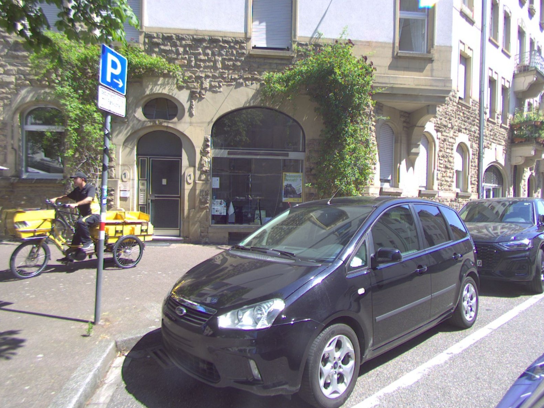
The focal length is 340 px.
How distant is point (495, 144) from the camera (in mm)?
16932

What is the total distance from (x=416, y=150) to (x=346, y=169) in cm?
366

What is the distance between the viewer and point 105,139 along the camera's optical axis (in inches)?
369

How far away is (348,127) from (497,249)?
16.2 feet

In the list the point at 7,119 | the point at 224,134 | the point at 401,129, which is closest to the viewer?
the point at 7,119

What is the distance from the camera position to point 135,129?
374 inches

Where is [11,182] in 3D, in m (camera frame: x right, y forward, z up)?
(-7.09, 9.06, 0.57)

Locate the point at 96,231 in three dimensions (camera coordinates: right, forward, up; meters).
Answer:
(-3.20, 6.15, -0.49)

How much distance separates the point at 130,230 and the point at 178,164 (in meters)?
3.77

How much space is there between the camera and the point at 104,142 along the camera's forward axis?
9082 millimetres

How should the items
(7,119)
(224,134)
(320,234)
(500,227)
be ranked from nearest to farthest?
(320,234), (500,227), (7,119), (224,134)

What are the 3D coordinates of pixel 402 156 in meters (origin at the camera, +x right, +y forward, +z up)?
(4.33, 11.55, 1.51)

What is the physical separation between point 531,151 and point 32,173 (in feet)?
72.5

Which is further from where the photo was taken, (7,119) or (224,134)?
(224,134)

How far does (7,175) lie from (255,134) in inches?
352

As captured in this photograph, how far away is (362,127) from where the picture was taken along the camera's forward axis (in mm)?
10140

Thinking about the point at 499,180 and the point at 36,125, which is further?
the point at 499,180

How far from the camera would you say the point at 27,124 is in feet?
30.5

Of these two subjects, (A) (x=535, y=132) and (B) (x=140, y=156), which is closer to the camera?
(B) (x=140, y=156)

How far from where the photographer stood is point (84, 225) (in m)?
5.74

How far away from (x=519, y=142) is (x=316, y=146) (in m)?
14.6

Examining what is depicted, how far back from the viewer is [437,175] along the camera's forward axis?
13074mm

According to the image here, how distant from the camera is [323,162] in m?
9.69
